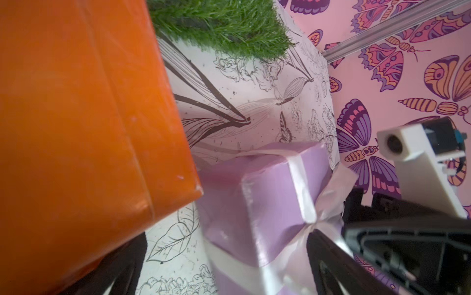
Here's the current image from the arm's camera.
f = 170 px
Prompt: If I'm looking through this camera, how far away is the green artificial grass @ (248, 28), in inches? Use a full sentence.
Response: The green artificial grass @ (248, 28) is at a depth of 8.4 inches.

